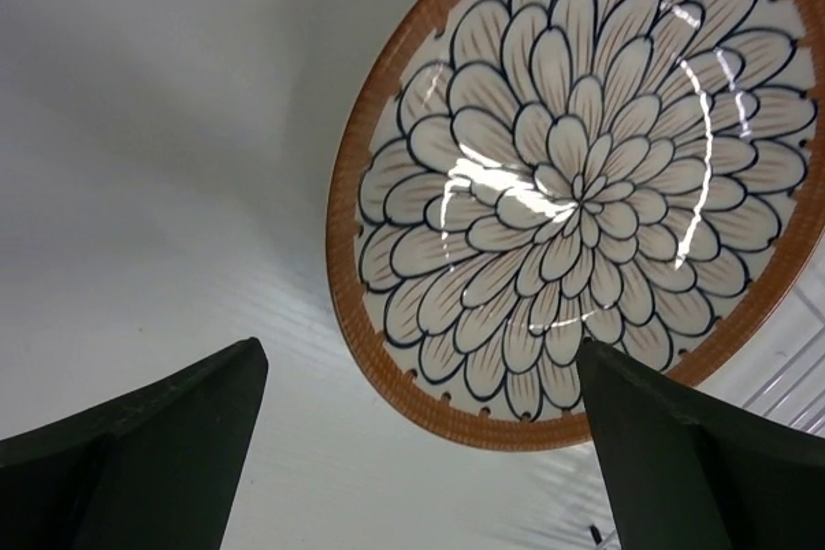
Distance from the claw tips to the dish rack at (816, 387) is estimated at 0.333 meters.
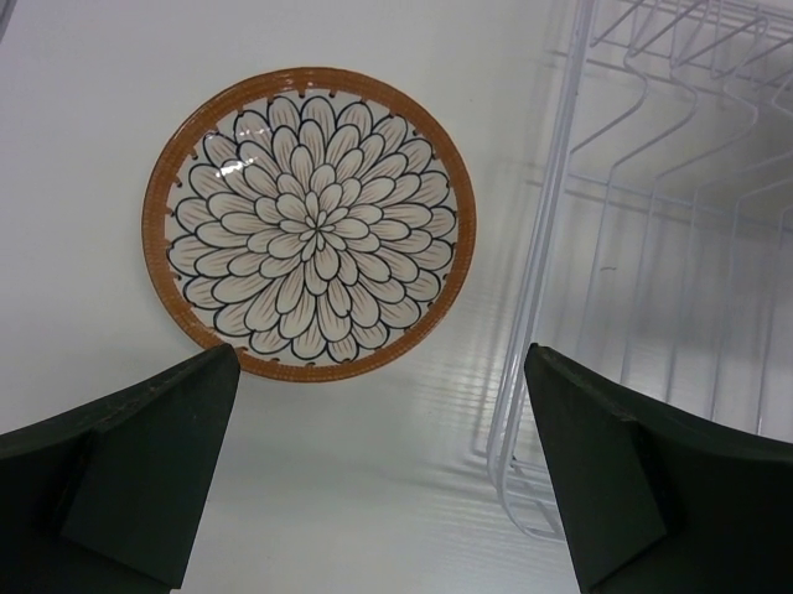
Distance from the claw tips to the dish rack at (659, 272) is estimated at 0.273 meters.
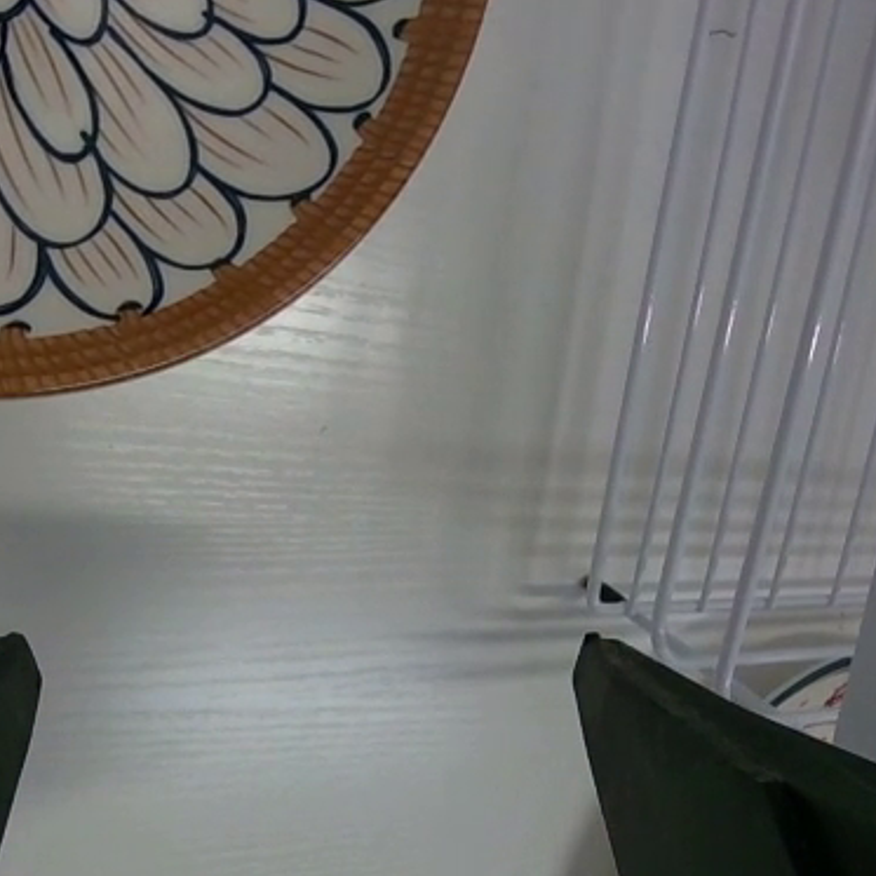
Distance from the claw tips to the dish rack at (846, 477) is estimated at 0.260 meters.
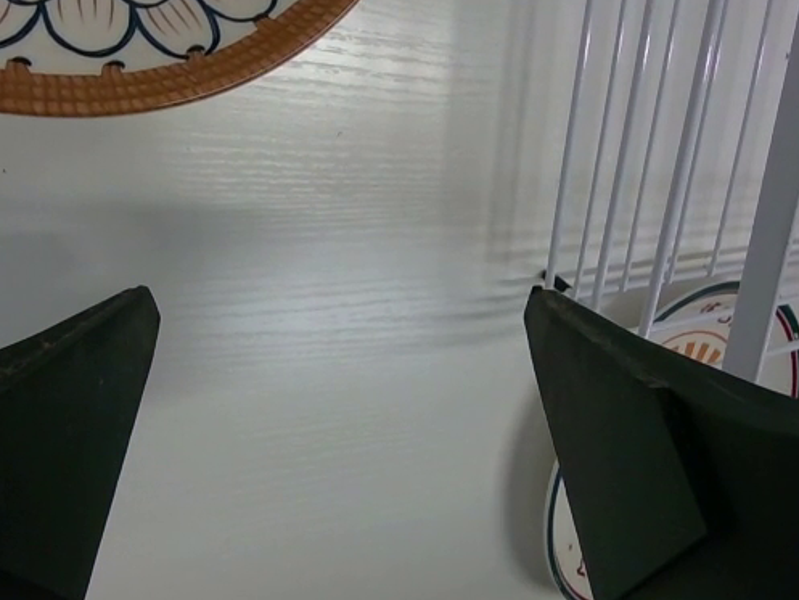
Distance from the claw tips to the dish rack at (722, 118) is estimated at 0.260 meters.
